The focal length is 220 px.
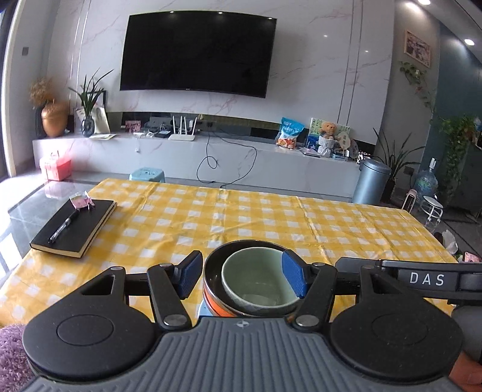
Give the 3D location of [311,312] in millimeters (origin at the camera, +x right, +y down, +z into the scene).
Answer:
(22, 35, 63)

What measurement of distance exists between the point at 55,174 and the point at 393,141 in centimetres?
308.3

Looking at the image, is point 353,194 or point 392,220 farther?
point 353,194

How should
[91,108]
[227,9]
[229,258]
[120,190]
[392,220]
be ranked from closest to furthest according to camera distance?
[229,258]
[120,190]
[392,220]
[227,9]
[91,108]

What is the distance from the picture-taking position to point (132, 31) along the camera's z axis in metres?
1.239

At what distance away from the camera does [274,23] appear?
128.3 centimetres

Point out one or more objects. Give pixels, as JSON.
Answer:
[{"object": "black bar", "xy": [427, 278]}]

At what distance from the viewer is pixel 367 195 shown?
5.209ft

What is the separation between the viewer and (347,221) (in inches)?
23.59

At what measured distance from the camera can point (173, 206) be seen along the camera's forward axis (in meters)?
0.551

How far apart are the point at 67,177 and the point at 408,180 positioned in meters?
3.405

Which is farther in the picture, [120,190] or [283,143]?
[283,143]

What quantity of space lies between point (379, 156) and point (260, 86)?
131.8 cm

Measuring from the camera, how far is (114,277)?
0.082 metres

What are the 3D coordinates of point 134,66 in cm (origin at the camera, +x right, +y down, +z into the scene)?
(-85.0, -105.9, 139.2)

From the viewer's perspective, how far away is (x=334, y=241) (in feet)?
1.639

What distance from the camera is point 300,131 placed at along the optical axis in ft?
5.730

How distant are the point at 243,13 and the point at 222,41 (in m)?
0.338
